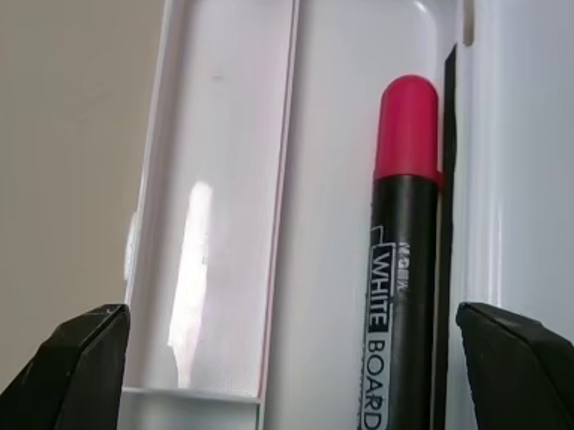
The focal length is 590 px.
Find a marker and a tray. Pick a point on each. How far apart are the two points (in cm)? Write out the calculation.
Marker: pixel (397, 307), depth: about 15.0 cm
Tray: pixel (213, 234), depth: about 16.4 cm
Difference across the image: about 5.2 cm
Depth difference = 16.4 - 15.0 = 1.4 cm
Straight-line distance = sqrt(difference across the image^2 + depth difference^2) = sqrt(5.2^2 + 1.4^2) = 5.4 cm
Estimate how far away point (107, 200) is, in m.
0.169
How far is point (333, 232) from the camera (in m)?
0.164
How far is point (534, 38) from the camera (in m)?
0.153
